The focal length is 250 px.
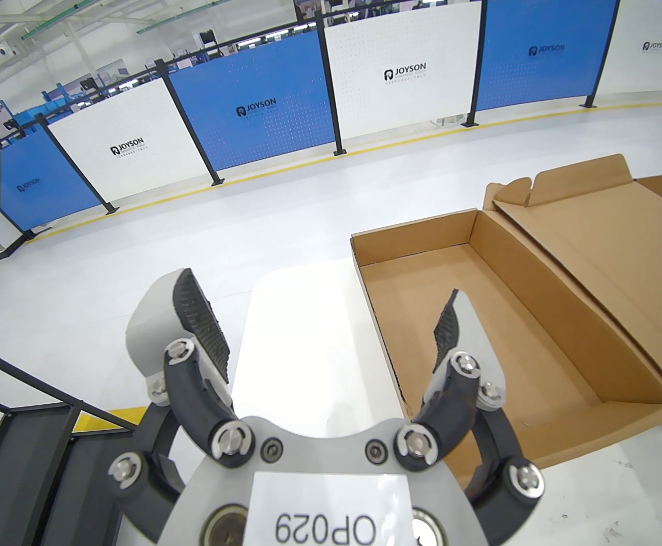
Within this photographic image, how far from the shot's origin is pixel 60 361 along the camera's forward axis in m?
1.402

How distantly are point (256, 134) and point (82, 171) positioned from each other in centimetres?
202.6

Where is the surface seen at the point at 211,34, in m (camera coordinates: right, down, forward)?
(-1.347, -2.986, 2.840)

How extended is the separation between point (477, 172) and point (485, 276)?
2.103 m

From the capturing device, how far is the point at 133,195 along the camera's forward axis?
290.1cm

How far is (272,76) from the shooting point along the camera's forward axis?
232.9 centimetres

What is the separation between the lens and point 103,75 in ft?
10.047

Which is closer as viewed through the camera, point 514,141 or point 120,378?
point 120,378

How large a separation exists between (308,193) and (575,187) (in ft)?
6.688

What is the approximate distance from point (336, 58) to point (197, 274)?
2.355m

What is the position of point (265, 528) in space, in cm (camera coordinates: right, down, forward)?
(-1.1, 5.2, 4.8)

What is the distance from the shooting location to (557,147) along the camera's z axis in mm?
2080

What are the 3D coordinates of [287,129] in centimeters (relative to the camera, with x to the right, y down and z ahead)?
(-36.5, -162.5, 267.4)

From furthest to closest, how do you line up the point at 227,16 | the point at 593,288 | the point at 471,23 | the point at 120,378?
1. the point at 227,16
2. the point at 471,23
3. the point at 120,378
4. the point at 593,288

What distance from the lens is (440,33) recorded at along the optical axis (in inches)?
84.13

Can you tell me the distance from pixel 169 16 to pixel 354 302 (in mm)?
4541

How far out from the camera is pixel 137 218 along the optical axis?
262.4cm

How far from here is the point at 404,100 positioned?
2567mm

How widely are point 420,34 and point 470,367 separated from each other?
10.480 feet

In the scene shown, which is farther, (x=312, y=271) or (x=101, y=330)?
(x=101, y=330)

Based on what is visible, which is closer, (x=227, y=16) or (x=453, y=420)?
(x=453, y=420)

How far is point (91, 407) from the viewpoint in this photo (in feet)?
2.590

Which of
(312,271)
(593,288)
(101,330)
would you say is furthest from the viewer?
(101,330)
